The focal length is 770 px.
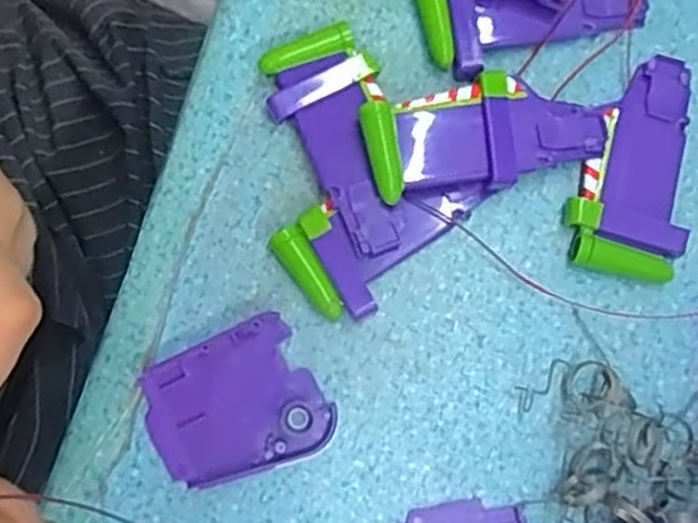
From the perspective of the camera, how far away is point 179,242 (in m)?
0.294

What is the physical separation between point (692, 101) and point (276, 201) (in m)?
0.170

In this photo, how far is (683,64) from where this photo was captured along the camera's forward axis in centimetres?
30.6

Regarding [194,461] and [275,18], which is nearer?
[194,461]

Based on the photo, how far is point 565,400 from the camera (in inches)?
11.10

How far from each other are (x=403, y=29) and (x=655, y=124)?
0.106 meters

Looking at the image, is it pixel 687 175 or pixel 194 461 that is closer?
pixel 194 461

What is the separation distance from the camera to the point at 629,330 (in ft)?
0.946

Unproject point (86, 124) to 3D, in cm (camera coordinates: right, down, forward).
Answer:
(-13.9, -7.3, 41.0)

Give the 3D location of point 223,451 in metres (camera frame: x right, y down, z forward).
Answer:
(-0.045, 0.068, 0.275)

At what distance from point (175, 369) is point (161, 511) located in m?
0.050

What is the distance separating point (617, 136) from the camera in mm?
297

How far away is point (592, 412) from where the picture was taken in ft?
0.919

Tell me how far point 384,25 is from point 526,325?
0.435 feet

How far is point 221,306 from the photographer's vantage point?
0.950ft

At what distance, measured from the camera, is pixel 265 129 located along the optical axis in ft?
1.000

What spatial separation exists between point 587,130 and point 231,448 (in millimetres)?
177

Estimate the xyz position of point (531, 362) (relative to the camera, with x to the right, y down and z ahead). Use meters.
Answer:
(0.068, 0.038, 0.286)

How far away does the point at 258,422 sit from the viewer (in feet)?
0.911

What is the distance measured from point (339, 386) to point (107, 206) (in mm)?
190

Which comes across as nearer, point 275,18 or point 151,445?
point 151,445
